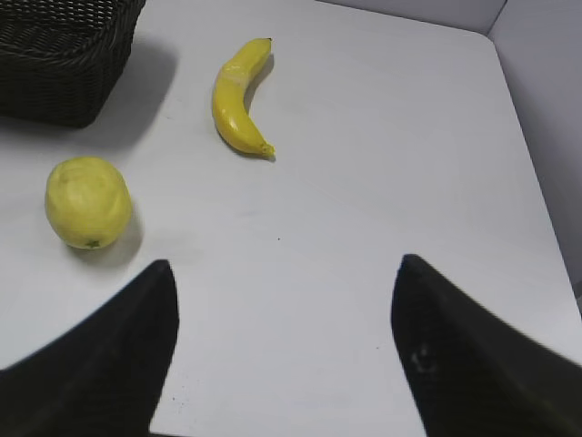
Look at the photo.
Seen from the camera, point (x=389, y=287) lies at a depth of 389 millimeters.
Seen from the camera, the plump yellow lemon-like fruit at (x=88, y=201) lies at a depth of 352 millimeters.
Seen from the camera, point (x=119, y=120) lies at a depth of 497 millimeters.
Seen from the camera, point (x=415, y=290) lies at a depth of 103 millimeters.
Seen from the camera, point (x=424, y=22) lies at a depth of 689 millimeters.
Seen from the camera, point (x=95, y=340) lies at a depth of 81 millimeters.
